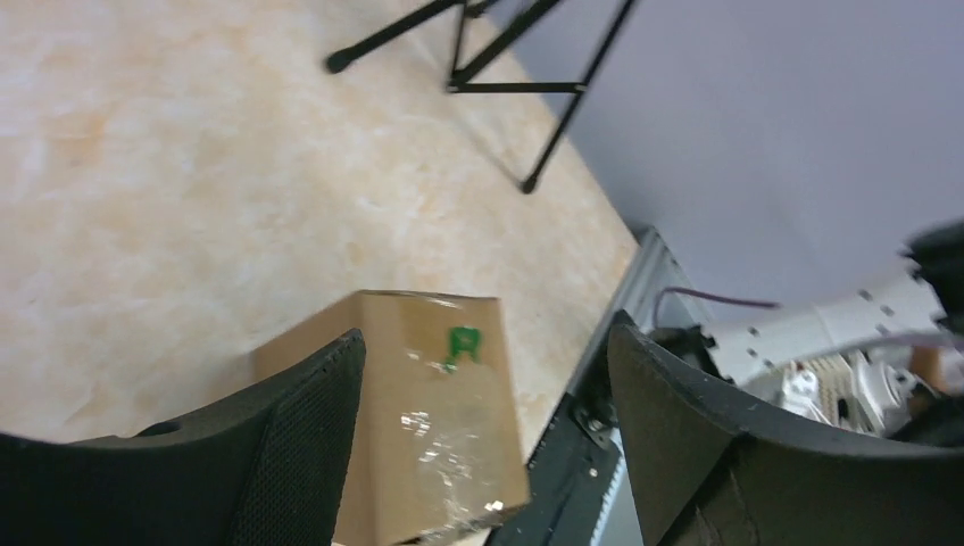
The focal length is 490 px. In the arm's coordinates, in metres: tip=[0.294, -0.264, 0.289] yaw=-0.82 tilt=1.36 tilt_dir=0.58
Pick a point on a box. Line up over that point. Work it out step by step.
Box: pixel (437, 480)
Going straight down, the gripper lands at: (241, 426)
Offset right in the image: about 0.049 m
Offset up in the image: about -0.038 m
Image right, in the arm's axes = (cos(yaw), sin(yaw)) = (cos(-0.82), sin(-0.82)) = (0.682, -0.731)
Image up, in the arm's axes = (-sin(yaw), cos(yaw)) = (0.731, 0.682)
Move = offset right * image right + offset up * image up = 0.049 * (0.682, -0.731) + (-0.038) * (0.731, 0.682) = (0.006, -0.062) m
New position = tip + move = (0.294, -0.264) + (0.006, -0.062) = (0.300, -0.326) m
Length of the move = sqrt(0.006^2 + (-0.062)^2) = 0.062 m
Lined up already (within 0.02 m)? 0.062 >= 0.02, so no
